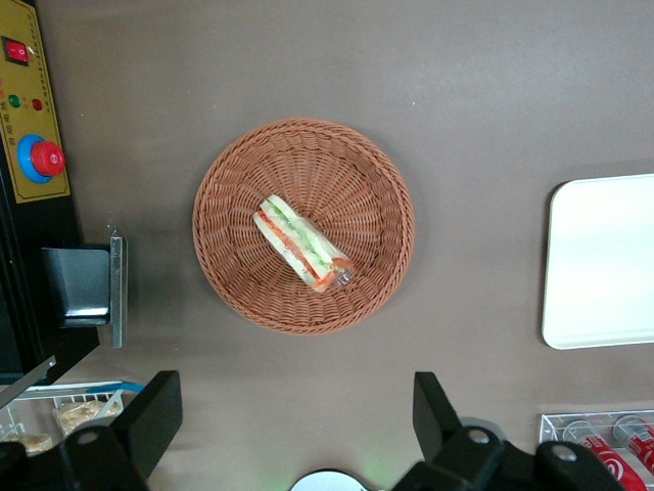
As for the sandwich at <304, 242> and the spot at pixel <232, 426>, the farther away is the spot at pixel <232, 426>.
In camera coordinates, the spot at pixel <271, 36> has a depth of 20.0 inches.
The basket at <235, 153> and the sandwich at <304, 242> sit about 5.6 inches from each other.
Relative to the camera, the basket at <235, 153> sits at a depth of 19.7 inches.
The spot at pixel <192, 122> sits 21.2 inches from the camera.
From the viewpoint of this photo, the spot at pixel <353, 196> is 21.6 inches away.
